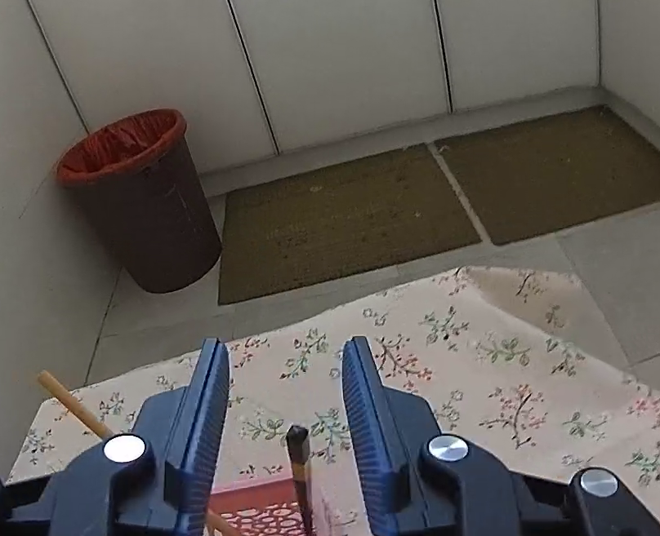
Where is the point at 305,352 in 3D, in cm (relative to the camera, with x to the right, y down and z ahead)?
(-2.0, 7.4, 43.6)

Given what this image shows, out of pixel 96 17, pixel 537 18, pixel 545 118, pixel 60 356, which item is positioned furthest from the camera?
pixel 545 118

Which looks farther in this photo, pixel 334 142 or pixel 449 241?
pixel 334 142

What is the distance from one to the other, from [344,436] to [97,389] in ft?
0.842

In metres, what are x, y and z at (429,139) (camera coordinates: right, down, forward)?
(0.239, -0.301, 1.157)

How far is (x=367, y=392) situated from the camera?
0.325 feet

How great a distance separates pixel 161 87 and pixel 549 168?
2.771 ft

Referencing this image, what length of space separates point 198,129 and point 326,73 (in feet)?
0.998

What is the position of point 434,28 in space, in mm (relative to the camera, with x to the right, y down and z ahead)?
(225, -493, 949)

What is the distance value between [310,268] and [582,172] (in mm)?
608

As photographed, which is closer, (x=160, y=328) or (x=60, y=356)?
(x=60, y=356)

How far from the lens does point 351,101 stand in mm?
1048

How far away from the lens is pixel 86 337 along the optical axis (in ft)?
2.861

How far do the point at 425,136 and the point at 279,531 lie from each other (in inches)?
40.25

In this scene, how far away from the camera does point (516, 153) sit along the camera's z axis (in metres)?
1.062

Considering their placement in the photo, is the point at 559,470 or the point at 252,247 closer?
the point at 559,470

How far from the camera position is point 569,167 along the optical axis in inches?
38.70

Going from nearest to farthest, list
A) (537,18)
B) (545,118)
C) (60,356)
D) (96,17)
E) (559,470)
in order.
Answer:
(559,470) < (60,356) < (96,17) < (537,18) < (545,118)

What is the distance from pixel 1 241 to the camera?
67.2 cm

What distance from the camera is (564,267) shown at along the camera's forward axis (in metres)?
0.800

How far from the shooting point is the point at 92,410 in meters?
0.441

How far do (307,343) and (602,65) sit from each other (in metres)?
1.055

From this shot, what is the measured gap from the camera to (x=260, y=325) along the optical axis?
0.861 meters
